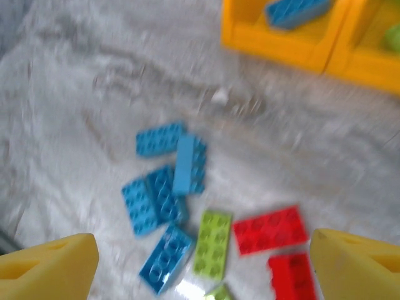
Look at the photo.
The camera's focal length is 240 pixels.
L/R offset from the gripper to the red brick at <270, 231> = 63 mm to the right
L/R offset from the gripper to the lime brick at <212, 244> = 11 mm to the right
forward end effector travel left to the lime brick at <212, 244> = 113 mm
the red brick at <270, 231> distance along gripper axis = 100 mm
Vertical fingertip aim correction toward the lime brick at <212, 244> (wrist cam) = Down
